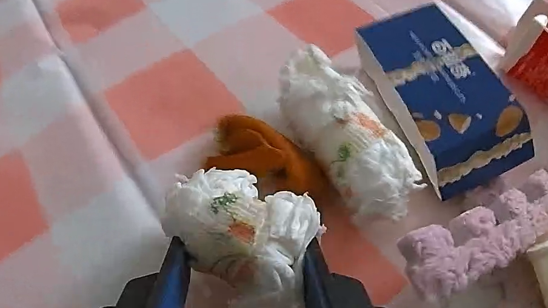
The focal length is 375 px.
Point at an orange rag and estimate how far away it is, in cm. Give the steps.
Position in the image: (263, 148)
Opposite edges: (215, 137), (328, 187)
Apparent size = √((328 - 215)² + (187 - 137)²) = 124 px
Physical size ≈ 5.3 cm
Depth = focal length · physical size / apparent size = 375 · 5.3 / 124 = 16.0 cm
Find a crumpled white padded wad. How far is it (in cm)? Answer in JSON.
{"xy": [241, 221], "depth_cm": 10.9}
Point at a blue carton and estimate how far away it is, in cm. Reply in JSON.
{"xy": [452, 99], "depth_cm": 15.3}
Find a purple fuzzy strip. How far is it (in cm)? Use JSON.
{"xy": [490, 233], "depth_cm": 11.8}
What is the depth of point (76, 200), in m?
0.158
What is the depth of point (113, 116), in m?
0.182
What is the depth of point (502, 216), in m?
0.128
